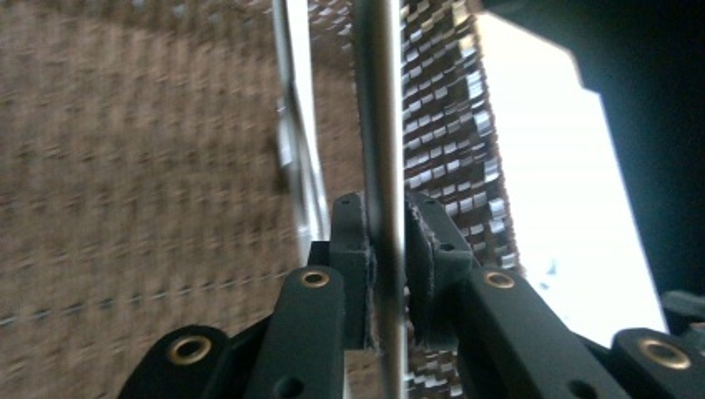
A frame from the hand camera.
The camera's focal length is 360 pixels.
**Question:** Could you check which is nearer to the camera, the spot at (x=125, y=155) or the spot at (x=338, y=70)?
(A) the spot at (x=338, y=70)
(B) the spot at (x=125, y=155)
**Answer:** B

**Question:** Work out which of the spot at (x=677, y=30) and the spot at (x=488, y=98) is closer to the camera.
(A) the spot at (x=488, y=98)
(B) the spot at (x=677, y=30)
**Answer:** A

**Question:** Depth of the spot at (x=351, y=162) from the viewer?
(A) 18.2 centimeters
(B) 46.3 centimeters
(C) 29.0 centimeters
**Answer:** C

